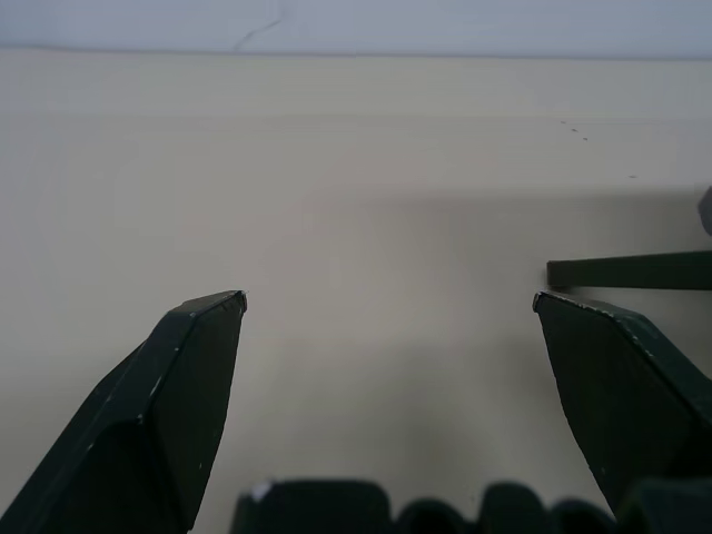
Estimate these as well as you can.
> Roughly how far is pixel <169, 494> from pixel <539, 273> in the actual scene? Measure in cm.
15.3
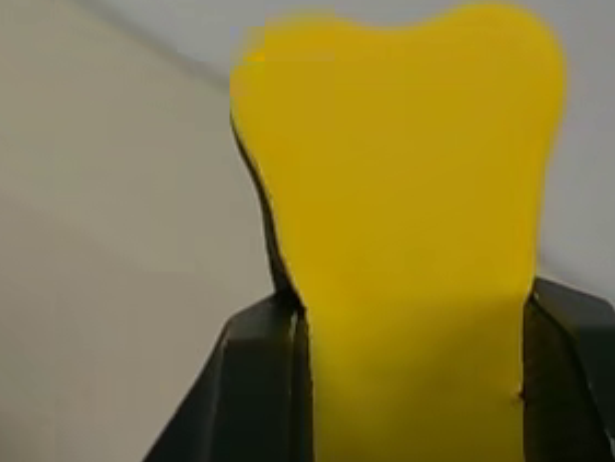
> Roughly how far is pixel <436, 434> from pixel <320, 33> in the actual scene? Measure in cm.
4.5
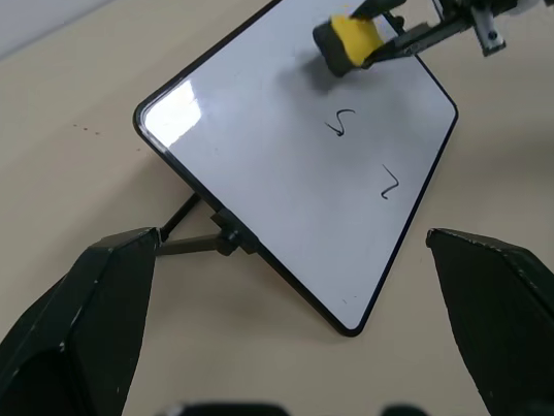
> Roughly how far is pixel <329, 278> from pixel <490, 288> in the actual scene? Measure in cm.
18.6
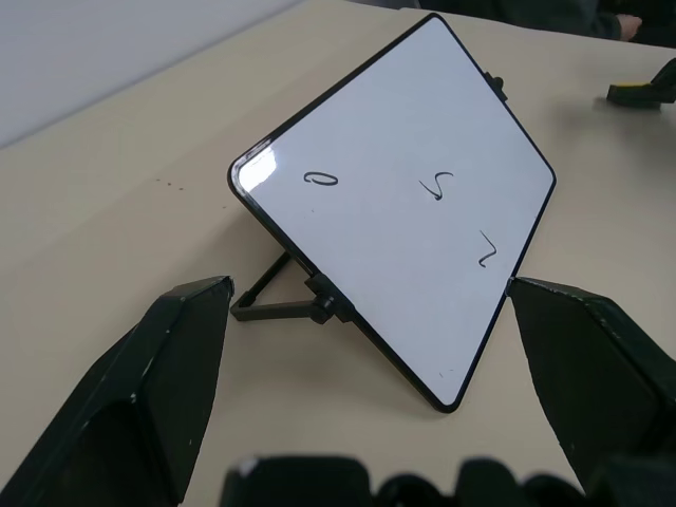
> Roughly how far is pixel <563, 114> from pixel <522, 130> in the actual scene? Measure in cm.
13.3
